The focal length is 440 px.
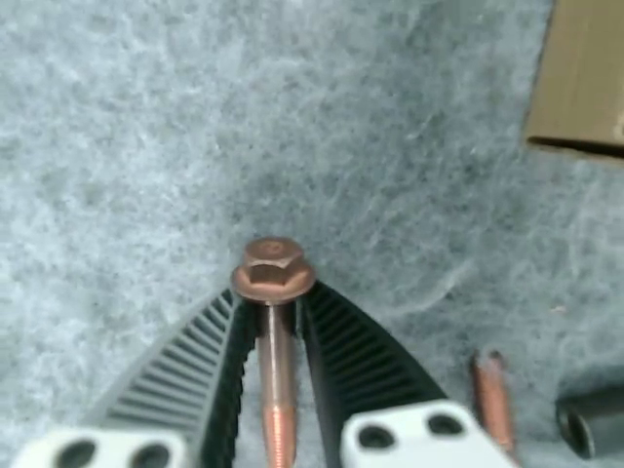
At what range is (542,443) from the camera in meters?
0.144

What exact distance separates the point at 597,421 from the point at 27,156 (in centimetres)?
18.6

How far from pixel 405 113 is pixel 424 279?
0.163ft

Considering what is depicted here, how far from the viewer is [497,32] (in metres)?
0.124

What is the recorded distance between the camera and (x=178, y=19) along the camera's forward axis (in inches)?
4.83

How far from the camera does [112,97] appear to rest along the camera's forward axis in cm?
12.5

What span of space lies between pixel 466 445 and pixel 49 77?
137 millimetres

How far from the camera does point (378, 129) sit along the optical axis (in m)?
0.128

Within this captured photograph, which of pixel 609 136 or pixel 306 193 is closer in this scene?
pixel 609 136

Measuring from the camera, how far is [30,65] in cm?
12.4

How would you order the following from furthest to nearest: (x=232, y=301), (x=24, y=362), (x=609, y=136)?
(x=24, y=362) > (x=232, y=301) > (x=609, y=136)

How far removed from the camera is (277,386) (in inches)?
4.76

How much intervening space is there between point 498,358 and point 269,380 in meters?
0.071

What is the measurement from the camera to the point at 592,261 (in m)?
0.136

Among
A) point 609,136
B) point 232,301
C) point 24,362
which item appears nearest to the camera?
point 609,136

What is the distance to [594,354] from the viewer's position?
140 mm

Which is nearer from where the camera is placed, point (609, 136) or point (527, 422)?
point (609, 136)

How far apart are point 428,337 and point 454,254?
27mm

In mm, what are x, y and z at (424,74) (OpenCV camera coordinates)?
(32, -46, 126)

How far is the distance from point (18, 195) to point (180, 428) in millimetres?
93

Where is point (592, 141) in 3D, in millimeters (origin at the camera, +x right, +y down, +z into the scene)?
(62, -21, 97)

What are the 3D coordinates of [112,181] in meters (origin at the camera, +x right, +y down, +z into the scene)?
(-0.058, -0.016, 0.129)
